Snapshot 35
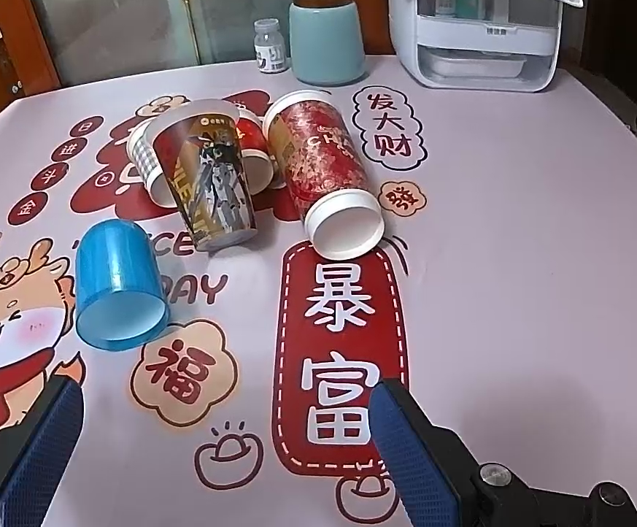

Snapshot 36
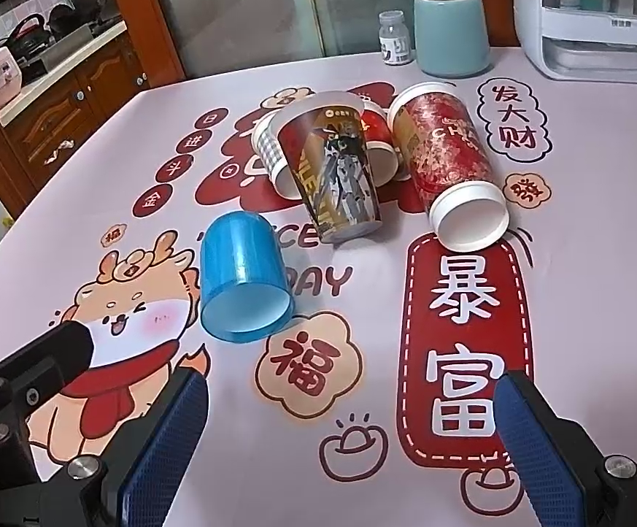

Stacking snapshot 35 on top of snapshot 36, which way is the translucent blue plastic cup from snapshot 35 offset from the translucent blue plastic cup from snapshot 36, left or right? left
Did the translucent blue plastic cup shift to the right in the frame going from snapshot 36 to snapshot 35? no
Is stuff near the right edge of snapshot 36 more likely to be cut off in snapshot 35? no
